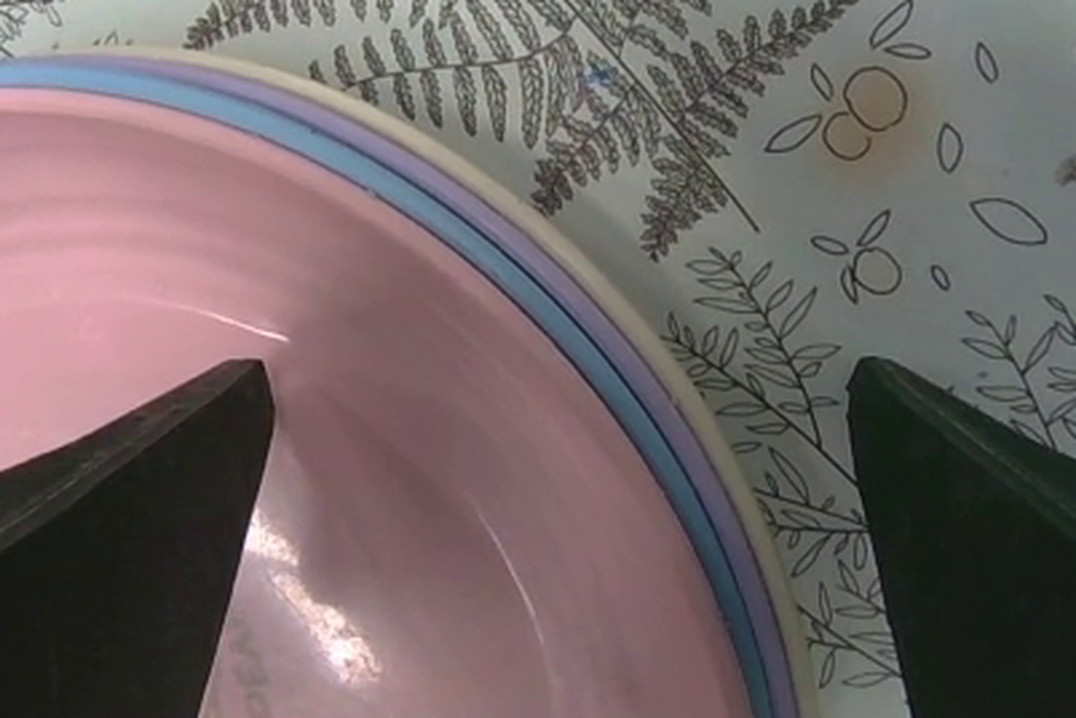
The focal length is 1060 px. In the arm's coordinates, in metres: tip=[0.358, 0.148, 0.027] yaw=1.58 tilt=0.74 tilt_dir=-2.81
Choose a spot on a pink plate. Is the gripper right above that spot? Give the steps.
Pink plate: pixel (477, 679)
Going straight down, the gripper lands at: (556, 385)
Gap right in the image ~ -0.006 m
Gap up in the image ~ -0.038 m
Image right, in the arm's axes = (cos(yaw), sin(yaw)) = (cos(1.58), sin(1.58)) = (-0.009, 1.000)
Image up, in the arm's axes = (-sin(yaw), cos(yaw)) = (-1.000, -0.009)
Move = gap right * image right + gap up * image up = -0.006 * (-0.009, 1.000) + (-0.038) * (-1.000, -0.009) = (0.038, -0.006) m
Target = tip + move = (0.358, 0.148) + (0.038, -0.006) = (0.396, 0.142) m
Distance to move = sqrt(0.038**2 + (-0.006)**2) = 0.038 m
Lined up (within 0.02 m)? 0.038 >= 0.02, so no
